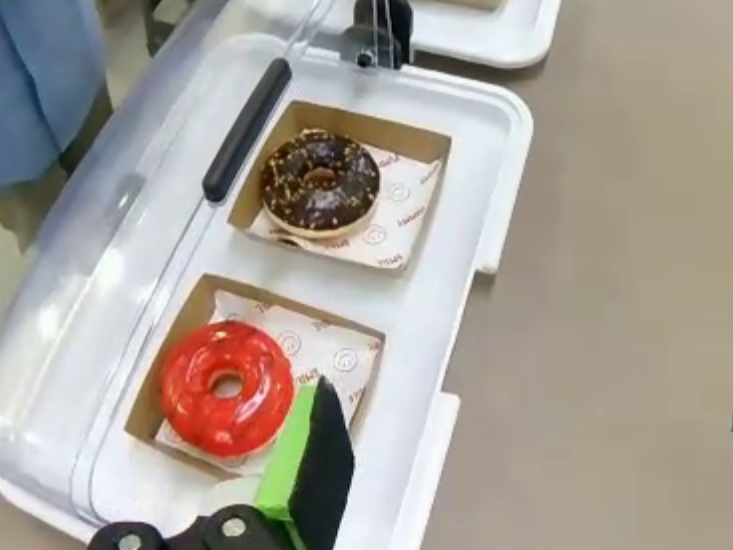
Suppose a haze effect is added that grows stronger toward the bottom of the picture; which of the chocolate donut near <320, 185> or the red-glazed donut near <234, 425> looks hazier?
The red-glazed donut
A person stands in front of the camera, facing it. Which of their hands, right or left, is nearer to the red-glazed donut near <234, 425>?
Right
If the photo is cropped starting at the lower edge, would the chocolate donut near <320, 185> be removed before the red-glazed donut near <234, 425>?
No
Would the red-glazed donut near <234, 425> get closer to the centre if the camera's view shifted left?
Yes
